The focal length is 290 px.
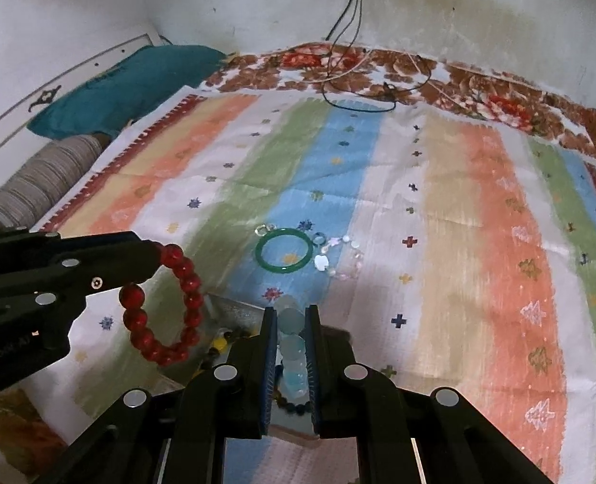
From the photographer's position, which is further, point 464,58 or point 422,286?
point 464,58

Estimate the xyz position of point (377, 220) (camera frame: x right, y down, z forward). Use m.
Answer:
(0.109, -0.029, 0.391)

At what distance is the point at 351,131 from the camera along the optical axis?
1.869 ft

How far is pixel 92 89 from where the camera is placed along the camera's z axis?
67.0cm

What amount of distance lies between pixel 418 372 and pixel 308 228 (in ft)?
0.757

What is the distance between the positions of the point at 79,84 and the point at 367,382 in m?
1.203

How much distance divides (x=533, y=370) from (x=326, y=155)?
1.532ft

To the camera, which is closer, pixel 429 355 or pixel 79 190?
pixel 429 355

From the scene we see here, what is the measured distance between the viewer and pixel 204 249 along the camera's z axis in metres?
0.379

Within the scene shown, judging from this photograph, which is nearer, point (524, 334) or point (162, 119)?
point (524, 334)

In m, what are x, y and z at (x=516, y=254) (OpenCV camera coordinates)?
(0.308, 0.016, 0.332)

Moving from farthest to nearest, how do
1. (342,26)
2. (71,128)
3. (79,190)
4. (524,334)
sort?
(342,26) → (71,128) → (79,190) → (524,334)

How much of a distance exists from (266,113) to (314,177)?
296 millimetres

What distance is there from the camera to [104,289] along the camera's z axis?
9.6 cm

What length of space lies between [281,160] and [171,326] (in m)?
0.343

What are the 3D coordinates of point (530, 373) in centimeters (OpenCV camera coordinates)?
(25.7, 14.2, 22.3)

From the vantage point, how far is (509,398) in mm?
210

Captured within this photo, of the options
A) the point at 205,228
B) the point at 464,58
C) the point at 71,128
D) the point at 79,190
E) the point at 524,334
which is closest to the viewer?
the point at 524,334

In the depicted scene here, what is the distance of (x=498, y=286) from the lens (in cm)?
30.5

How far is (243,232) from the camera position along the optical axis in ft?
1.309

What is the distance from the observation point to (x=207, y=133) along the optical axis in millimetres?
620

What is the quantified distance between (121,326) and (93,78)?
97.4 centimetres

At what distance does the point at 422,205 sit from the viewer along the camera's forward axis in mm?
404
